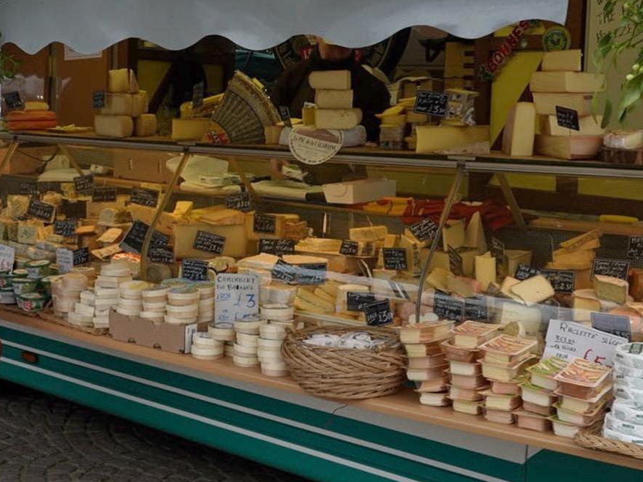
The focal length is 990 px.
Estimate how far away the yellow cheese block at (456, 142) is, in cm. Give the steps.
Endpoints: (413, 139), (489, 140)
Physical size ≈ 36.1 cm
Size in pixels = √((489 − 413)² + (140 − 139)²) = 76 px
Distance = focal length × physical size ÷ size in pixels = 990 × 36.1 ÷ 76 = 470.2 cm
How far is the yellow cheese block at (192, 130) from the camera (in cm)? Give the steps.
Endpoints: (171, 129), (208, 129)
Physical size ≈ 21.5 cm
Size in pixels = 208 − 171 = 37 px
Distance = focal length × physical size ÷ size in pixels = 990 × 21.5 ÷ 37 = 575.3 cm
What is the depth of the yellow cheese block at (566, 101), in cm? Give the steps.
Endpoints: (532, 102), (592, 102)
Physical size ≈ 25.3 cm
Size in pixels = 592 − 532 = 60 px
Distance = focal length × physical size ÷ size in pixels = 990 × 25.3 ÷ 60 = 417.4 cm
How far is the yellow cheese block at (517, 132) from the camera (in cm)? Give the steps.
Endpoints: (522, 101), (517, 157)
Physical size ≈ 24.4 cm
Size in pixels = √((522 − 517)² + (157 − 101)²) = 56 px
Distance = focal length × physical size ÷ size in pixels = 990 × 24.4 ÷ 56 = 431.4 cm
